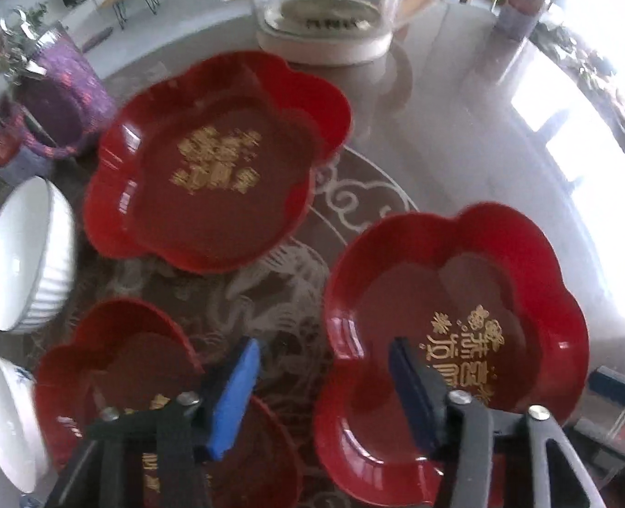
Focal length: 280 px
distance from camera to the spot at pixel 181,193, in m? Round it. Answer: 0.18
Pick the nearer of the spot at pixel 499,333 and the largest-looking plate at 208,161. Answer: spot at pixel 499,333
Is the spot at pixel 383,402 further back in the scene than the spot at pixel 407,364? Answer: yes
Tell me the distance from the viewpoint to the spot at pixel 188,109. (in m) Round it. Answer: 0.19
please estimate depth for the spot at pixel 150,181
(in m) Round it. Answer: 0.18
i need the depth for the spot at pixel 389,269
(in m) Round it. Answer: 0.16
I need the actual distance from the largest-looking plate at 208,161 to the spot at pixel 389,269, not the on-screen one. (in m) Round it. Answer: 0.14
